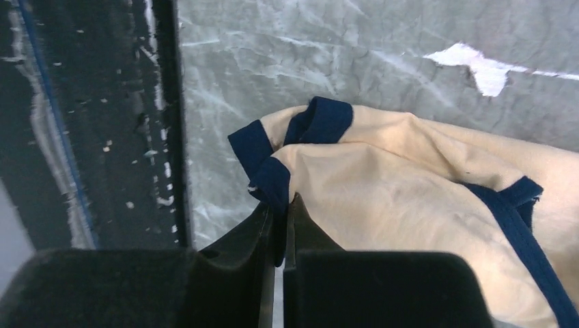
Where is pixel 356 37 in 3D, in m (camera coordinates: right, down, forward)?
(0.024, -0.049, 0.115)

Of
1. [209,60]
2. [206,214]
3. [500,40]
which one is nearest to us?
[500,40]

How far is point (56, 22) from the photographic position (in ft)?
0.426

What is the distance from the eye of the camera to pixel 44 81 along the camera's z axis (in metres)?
0.144

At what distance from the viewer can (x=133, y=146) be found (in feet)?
0.515

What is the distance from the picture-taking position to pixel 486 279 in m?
0.137

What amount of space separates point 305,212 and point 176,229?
0.106 metres

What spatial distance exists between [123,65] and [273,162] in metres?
0.085

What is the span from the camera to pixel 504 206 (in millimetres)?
128

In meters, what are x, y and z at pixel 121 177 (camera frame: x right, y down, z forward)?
(-0.099, 0.008, 0.168)

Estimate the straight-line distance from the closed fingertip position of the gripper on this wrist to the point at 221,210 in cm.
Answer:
4.2

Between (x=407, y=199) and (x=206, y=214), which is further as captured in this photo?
(x=206, y=214)

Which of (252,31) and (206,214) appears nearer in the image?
(252,31)

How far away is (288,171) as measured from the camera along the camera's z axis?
0.124 m

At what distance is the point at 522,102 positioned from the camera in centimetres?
11.6

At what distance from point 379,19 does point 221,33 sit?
6.4cm

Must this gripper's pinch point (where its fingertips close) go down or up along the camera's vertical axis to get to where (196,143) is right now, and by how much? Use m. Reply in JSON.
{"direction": "up", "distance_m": 0.028}

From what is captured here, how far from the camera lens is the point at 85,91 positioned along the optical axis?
145 millimetres

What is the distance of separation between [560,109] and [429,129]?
4.9 centimetres

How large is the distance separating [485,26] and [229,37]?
0.321 feet

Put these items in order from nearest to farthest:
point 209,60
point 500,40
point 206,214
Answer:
point 500,40 → point 209,60 → point 206,214

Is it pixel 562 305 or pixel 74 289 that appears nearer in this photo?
pixel 74 289

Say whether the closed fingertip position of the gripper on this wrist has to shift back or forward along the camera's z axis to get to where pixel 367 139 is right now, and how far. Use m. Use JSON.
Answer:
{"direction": "back", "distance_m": 0.022}

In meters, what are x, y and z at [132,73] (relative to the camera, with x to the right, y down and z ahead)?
(-0.075, -0.041, 0.137)

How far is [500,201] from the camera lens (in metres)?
0.129

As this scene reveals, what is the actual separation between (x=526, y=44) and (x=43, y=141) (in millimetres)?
231

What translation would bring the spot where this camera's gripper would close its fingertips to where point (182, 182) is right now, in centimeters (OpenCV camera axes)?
(-5.7, -0.8, 1.6)
